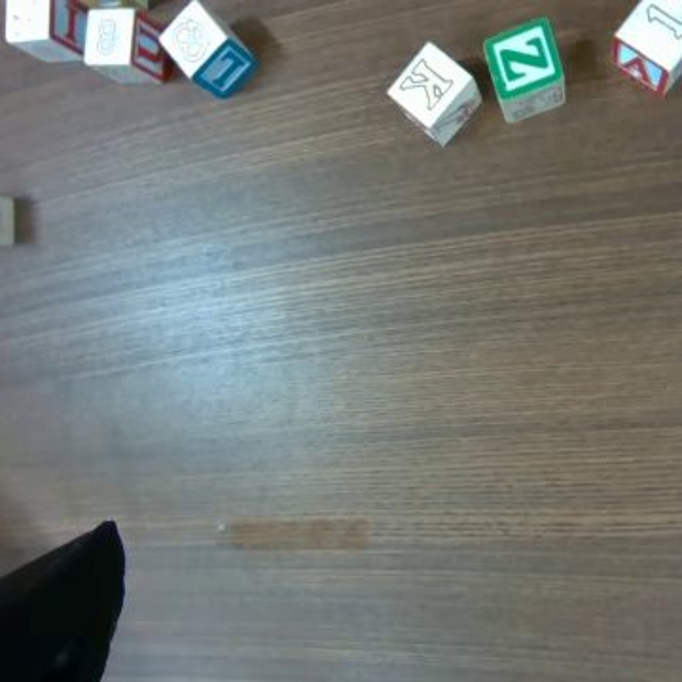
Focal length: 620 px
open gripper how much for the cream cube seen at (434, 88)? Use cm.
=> Roughly 3.6 cm.
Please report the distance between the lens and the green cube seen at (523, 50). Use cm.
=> Roughly 27.0 cm.
